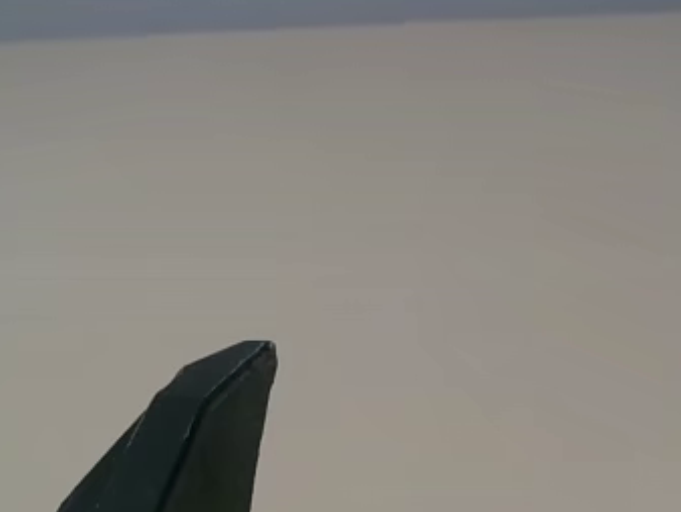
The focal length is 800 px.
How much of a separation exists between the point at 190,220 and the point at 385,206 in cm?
13.0

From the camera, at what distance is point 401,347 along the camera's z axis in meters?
0.378

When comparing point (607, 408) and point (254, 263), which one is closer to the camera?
point (607, 408)

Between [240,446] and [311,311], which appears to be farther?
[311,311]

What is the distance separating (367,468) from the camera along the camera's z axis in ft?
0.986

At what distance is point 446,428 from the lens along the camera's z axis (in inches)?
12.58

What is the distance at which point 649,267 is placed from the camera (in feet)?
1.438

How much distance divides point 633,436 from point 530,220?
21.9 cm

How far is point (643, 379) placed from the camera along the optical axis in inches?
13.39

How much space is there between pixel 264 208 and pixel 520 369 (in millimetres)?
249

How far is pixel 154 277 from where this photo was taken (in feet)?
1.528

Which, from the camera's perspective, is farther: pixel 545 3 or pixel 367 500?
pixel 545 3

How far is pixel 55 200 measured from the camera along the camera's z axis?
58.7 centimetres

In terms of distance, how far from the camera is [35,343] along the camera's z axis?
1.329 ft

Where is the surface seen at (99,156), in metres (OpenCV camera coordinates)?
(-0.198, -0.081, 0.677)

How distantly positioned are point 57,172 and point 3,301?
0.712 feet

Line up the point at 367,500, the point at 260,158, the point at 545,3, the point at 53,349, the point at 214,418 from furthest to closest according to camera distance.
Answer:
the point at 545,3 > the point at 260,158 > the point at 53,349 > the point at 367,500 > the point at 214,418

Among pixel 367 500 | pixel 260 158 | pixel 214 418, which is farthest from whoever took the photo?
pixel 260 158

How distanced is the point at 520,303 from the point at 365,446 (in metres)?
0.138

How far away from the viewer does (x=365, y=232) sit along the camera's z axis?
503mm

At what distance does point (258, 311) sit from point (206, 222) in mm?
134

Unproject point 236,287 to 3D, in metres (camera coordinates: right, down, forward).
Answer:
(-0.057, 0.018, 0.446)

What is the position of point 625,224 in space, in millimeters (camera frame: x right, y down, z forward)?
(180, -20, 493)
